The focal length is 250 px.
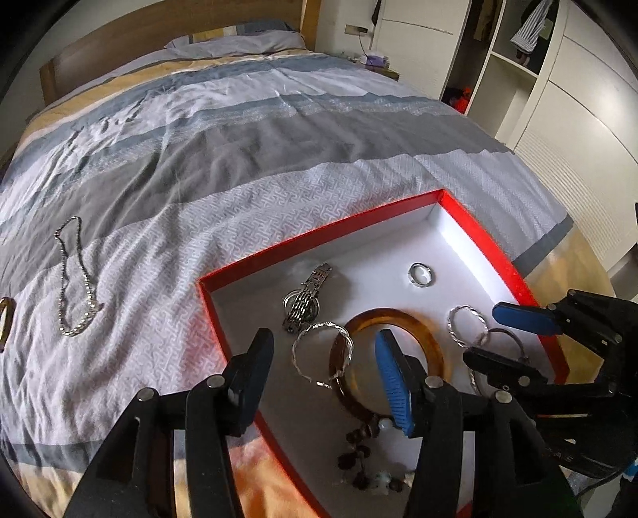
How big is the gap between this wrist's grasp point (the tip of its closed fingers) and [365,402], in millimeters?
51

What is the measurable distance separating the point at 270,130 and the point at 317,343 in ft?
0.905

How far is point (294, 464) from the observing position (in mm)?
106

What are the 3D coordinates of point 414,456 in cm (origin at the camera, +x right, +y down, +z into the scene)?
(5.6, 11.6, 11.4)

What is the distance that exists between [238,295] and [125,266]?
0.373 feet

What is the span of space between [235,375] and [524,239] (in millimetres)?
328

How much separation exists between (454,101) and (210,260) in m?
1.706

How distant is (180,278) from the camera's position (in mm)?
160

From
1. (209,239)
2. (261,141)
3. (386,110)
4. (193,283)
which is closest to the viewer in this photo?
(193,283)

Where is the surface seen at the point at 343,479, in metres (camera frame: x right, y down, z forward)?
(0.011, 0.120, 0.103)

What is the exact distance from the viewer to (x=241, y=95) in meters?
0.378

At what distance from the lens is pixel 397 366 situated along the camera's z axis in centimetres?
8.9

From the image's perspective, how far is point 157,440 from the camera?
4.8 centimetres

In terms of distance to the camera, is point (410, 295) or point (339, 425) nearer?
point (339, 425)

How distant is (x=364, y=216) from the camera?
0.163 m

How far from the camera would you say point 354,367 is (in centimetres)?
14.3

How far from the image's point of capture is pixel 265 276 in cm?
15.2

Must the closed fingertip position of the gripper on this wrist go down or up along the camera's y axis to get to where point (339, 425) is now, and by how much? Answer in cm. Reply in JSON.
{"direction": "down", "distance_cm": 5.5}

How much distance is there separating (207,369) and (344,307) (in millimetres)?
99

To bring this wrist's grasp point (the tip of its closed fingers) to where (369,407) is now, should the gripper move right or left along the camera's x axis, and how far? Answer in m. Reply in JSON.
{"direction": "right", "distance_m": 0.027}

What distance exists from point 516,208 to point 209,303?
1.217 ft

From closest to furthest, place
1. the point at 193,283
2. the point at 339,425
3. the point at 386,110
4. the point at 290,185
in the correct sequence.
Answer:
the point at 339,425 → the point at 193,283 → the point at 290,185 → the point at 386,110

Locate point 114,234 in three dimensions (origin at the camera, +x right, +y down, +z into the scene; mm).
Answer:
(-201, -35, 170)

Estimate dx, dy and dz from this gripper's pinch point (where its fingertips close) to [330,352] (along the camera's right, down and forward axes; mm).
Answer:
(4, 13, 11)

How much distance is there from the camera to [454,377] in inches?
5.69

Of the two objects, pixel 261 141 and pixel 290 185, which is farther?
pixel 261 141

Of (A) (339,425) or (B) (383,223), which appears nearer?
(A) (339,425)
